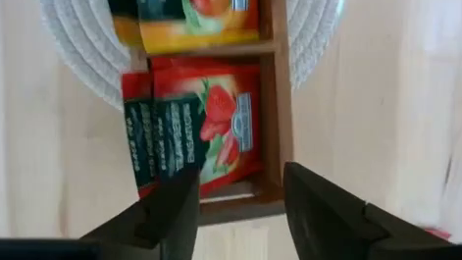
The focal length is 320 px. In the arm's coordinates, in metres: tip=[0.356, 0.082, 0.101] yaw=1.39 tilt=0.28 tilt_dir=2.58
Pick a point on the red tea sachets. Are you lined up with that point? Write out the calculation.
Red tea sachets: pixel (192, 131)
Going straight down, the gripper lands at: (223, 146)
Error right in the picture ≈ -0.017 m
Error up in the picture ≈ 0.009 m
Picture right, in the arm's axes = (cos(yaw), sin(yaw)) = (cos(1.39), sin(1.39)) = (0.180, 0.984)
Picture up, in the arm's axes = (-sin(yaw), cos(yaw)) = (-0.984, 0.180)
Move = error right × picture right + error up × picture up = -0.017 × (0.180, 0.984) + 0.009 × (-0.984, 0.180) = (-0.012, -0.015) m
Target = tip + move = (0.356, 0.082) + (-0.012, -0.015) = (0.344, 0.067) m
Distance to move = √((-0.012)² + (-0.015)²) = 0.019 m
Lined up (within 0.02 m)? 0.019 < 0.02, so yes
